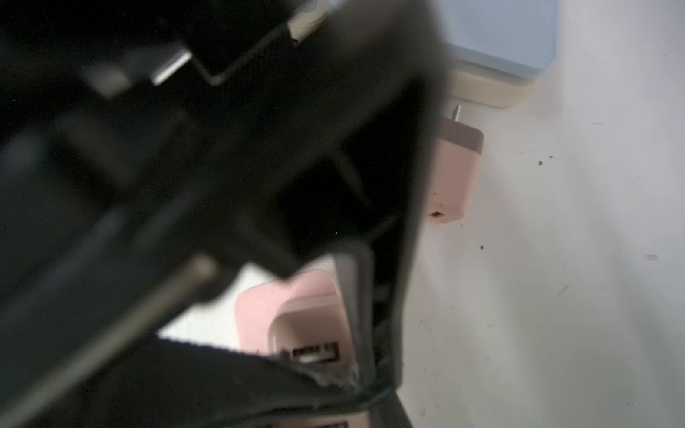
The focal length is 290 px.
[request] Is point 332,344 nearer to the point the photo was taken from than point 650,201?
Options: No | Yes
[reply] Yes
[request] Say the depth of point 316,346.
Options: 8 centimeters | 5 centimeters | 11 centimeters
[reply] 8 centimeters
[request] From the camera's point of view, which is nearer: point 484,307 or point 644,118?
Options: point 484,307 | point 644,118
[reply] point 484,307
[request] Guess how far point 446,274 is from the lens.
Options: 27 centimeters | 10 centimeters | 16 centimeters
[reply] 16 centimeters
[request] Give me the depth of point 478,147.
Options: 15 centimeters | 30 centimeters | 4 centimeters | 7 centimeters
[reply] 15 centimeters
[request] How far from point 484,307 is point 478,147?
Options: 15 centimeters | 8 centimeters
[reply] 8 centimeters
